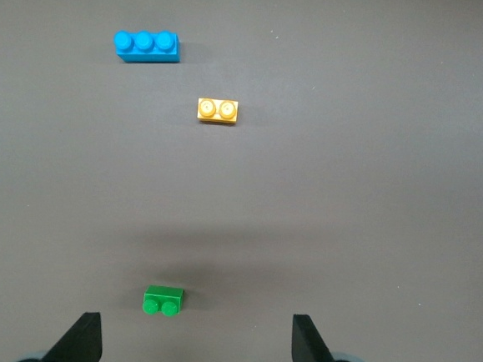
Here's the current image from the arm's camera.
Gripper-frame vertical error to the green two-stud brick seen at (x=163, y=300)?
down by 14.3 centimeters

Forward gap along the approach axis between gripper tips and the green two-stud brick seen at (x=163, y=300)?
37.0 centimeters

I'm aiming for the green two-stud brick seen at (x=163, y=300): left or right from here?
left

